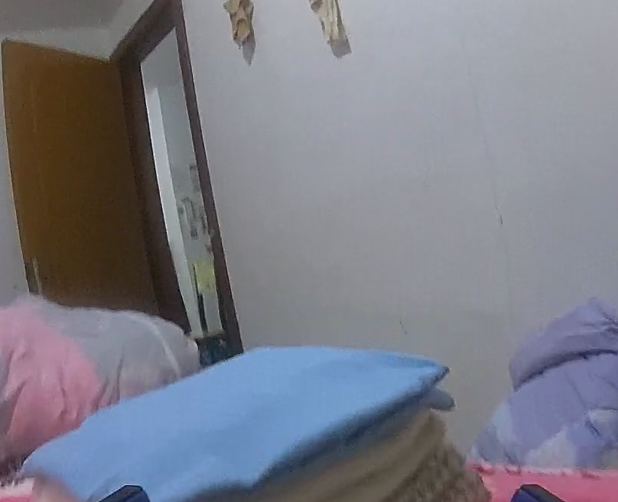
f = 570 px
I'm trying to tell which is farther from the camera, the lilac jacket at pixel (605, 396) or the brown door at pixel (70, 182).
I'd go with the brown door.
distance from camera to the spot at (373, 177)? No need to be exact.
Maybe 1.55 metres.
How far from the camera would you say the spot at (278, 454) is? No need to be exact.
I'd estimate 0.27 metres.
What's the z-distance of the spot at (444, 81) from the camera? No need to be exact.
Estimated at 1.32 metres.
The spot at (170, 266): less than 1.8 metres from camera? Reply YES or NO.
NO.
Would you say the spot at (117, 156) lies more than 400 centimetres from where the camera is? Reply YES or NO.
NO.
